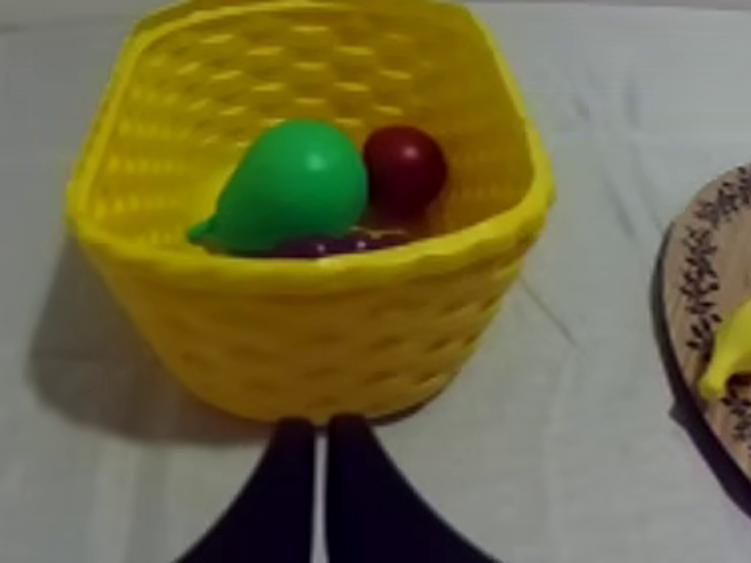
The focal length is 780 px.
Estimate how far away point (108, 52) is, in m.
0.613
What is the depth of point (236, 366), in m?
0.277
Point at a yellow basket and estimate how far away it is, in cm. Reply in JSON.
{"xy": [332, 336], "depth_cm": 25.9}
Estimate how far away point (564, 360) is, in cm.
33.8
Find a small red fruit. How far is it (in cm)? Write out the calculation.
Location: (402, 152)
Opposite edges: (405, 126), (405, 218)
Apparent span = 218 - 126 = 92 px
Actual span ≈ 4.8 cm
Distance = focal length * actual span / apparent span = 780 * 4.8 / 92 = 40.7 cm
